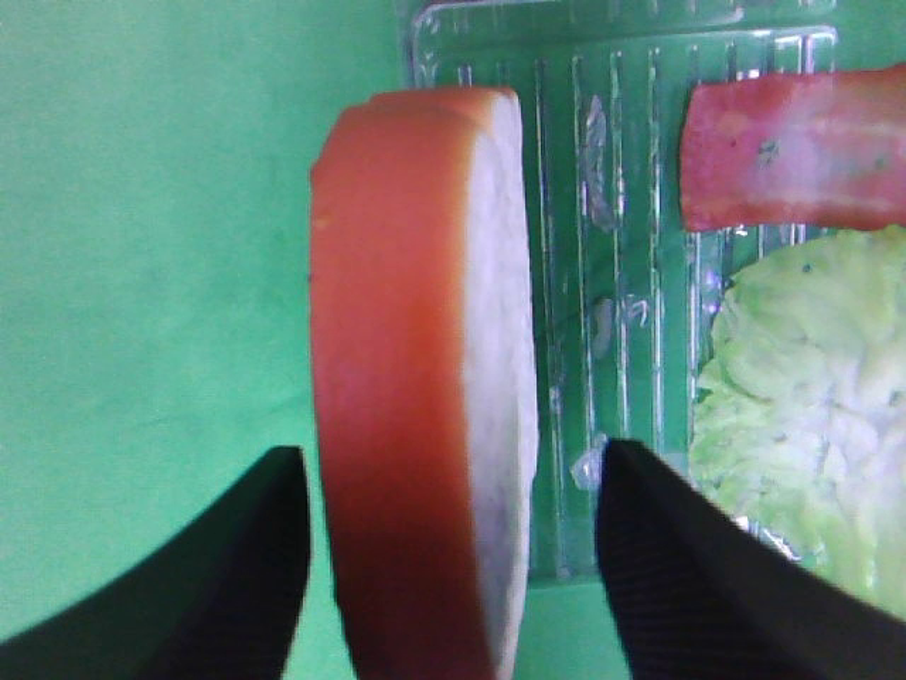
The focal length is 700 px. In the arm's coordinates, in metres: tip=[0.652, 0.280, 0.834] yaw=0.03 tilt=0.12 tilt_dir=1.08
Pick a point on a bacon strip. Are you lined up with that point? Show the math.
Bacon strip: pixel (793, 149)
Spot straight below the gripper: (450, 492)
Gap right in the picture ≈ 0.109 m
Gap up in the picture ≈ 0.057 m
Picture right, in the arm's axes = (cos(yaw), sin(yaw)) = (cos(0.03), sin(0.03)) = (1.000, 0.030)
Picture up, in the arm's axes = (-sin(yaw), cos(yaw)) = (-0.030, 1.000)
Move = gap right × picture right + gap up × picture up = 0.109 × (1.000, 0.030) + 0.057 × (-0.030, 1.000) = (0.107, 0.060) m
Goal = tip + move = (0.652, 0.280) + (0.107, 0.060) = (0.759, 0.340) m
Distance to move = √(0.107² + 0.060²) = 0.123 m
Lined up (within 0.02 m)? 0.123 ≥ 0.02, so no
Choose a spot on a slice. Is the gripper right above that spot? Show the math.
Slice: pixel (425, 383)
Spot straight below the gripper: (450, 492)
Gap right in the picture ≈ -0.006 m
Gap up in the picture ≈ 0.034 m
Picture right, in the arm's axes = (cos(yaw), sin(yaw)) = (cos(0.03), sin(0.03)) = (1.000, 0.030)
Picture up, in the arm's axes = (-sin(yaw), cos(yaw)) = (-0.030, 1.000)
Move = gap right × picture right + gap up × picture up = -0.006 × (1.000, 0.030) + 0.034 × (-0.030, 1.000) = (-0.007, 0.034) m
Goal = tip + move = (0.652, 0.280) + (-0.007, 0.034) = (0.645, 0.314) m
Distance to move = √((-0.007)² + 0.034²) = 0.035 m
Lined up (within 0.02 m)? 0.035 ≥ 0.02, so no
